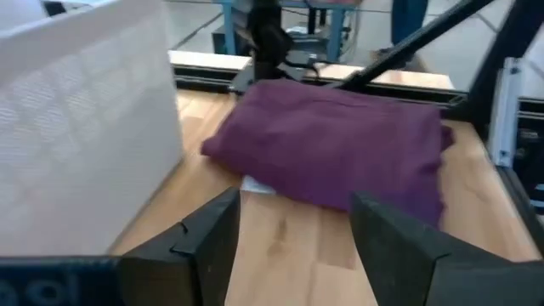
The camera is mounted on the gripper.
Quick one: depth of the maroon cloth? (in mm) 339 mm or so.
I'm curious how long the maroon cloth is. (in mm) I'd say 278 mm.
